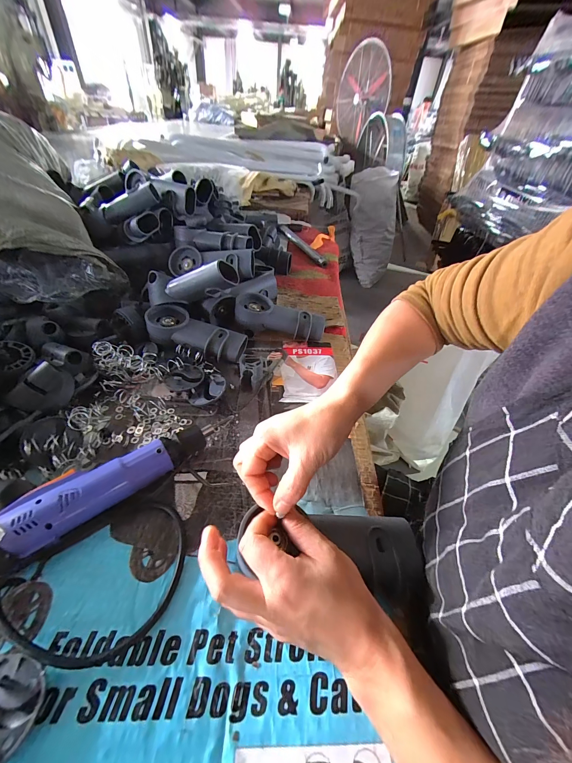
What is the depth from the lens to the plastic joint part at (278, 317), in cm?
53.8
